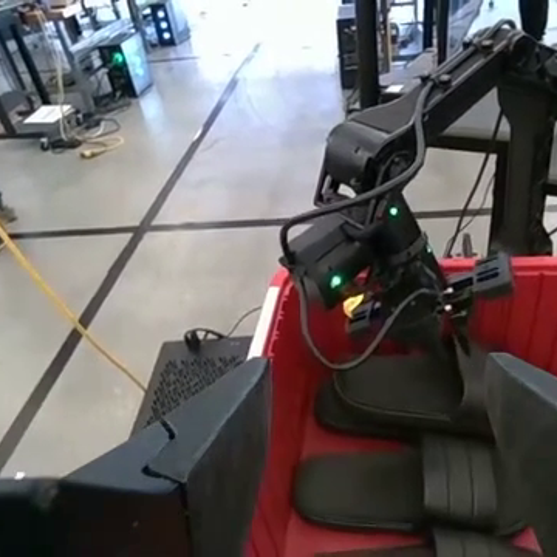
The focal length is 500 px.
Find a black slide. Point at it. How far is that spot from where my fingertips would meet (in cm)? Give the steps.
Where the fingertips would meet: at (376, 371), depth: about 11.0 cm
Black slide: at (399, 485), depth: about 53.9 cm
Forward = object depth - fingertip depth = 53.9 - 11.0 = 42.9 cm
Right of the fingertips: about 6.5 cm
Down from the fingertips: about 19.8 cm
Straight-line distance = sqrt(forward^2 + right^2 + down^2) = sqrt(42.9^2 + 6.5^2 + 19.8^2) = 47.7 cm
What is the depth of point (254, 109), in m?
4.146
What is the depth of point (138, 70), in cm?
467.0
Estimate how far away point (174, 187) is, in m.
3.194
